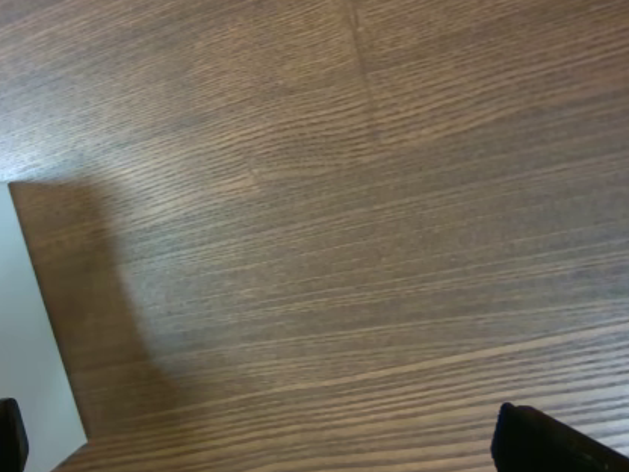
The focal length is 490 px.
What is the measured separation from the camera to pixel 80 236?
0.309m

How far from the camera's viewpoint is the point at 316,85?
0.282 m

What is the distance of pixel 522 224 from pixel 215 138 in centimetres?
18.0

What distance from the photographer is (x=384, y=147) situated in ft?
0.917

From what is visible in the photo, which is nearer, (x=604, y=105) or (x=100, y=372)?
(x=604, y=105)

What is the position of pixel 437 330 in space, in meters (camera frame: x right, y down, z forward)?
(0.069, 0.054, 0.283)

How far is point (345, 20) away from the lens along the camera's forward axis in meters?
0.278

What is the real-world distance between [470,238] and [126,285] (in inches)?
8.31

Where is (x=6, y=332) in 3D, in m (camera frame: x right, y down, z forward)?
(-0.184, 0.057, 0.275)

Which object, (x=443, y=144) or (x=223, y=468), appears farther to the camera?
(x=223, y=468)

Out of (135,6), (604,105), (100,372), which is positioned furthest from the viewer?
(100,372)

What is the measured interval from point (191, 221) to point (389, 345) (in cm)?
14.0

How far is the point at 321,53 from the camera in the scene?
281mm

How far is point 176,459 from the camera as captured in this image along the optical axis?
0.312 metres

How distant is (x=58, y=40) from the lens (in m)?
0.302

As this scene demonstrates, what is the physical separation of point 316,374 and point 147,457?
13.1cm

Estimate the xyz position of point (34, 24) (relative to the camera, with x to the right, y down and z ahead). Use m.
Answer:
(-0.182, -0.137, 0.303)

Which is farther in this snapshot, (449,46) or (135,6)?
(135,6)

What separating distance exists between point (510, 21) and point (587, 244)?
0.123m

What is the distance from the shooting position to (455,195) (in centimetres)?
27.6

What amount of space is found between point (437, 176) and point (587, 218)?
0.079 meters

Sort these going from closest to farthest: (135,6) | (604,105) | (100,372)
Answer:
1. (604,105)
2. (135,6)
3. (100,372)

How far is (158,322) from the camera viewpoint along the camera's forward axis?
0.306 m
